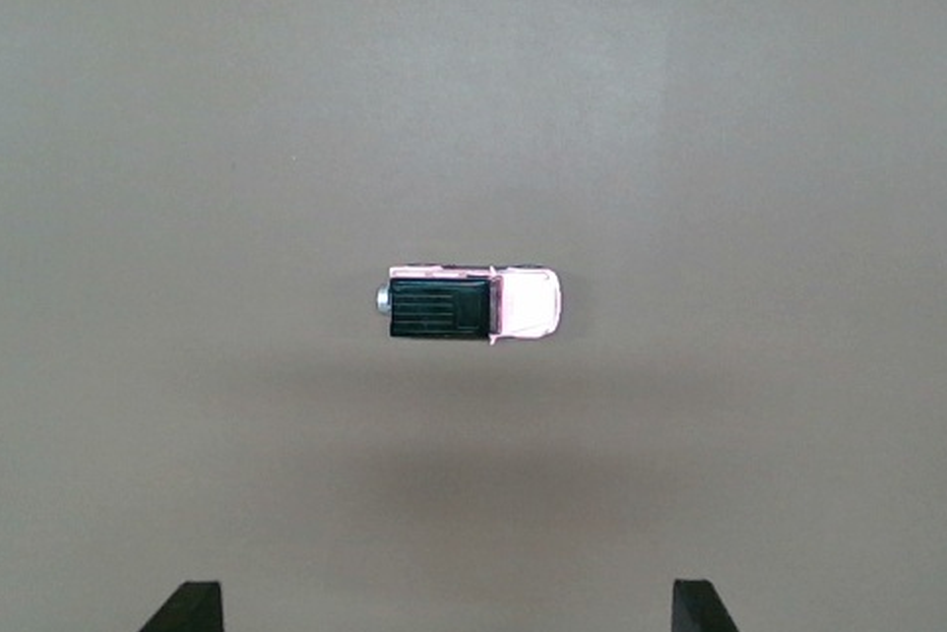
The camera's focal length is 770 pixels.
How far from the tips of my gripper is the little car? -> 15.1 in
